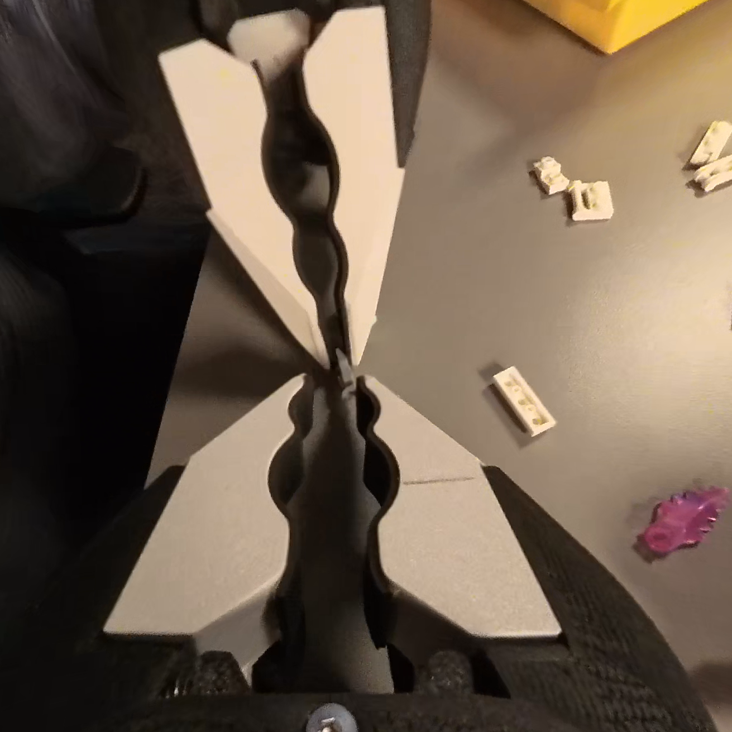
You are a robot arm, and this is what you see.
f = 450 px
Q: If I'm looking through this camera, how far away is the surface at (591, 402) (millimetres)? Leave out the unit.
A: 156
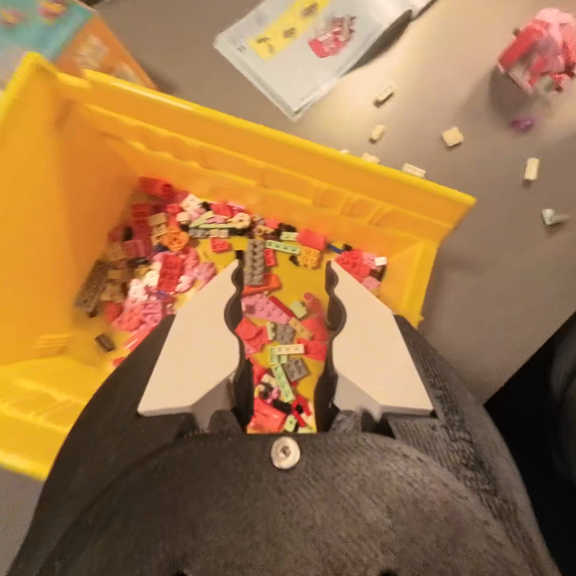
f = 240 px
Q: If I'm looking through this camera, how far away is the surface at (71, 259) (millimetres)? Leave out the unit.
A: 201
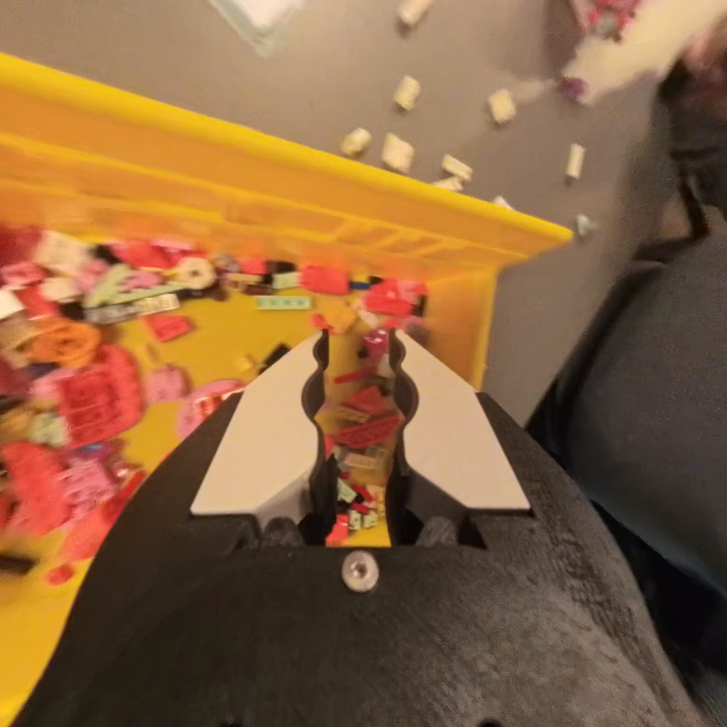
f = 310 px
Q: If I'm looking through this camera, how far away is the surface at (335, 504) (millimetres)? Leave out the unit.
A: 207
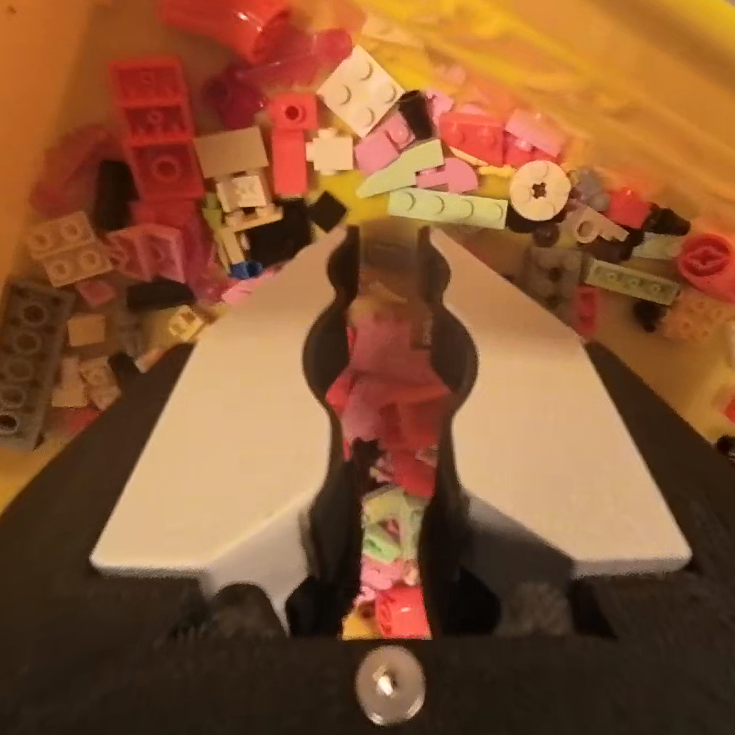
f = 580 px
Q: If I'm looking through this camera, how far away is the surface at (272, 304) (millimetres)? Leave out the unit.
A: 105
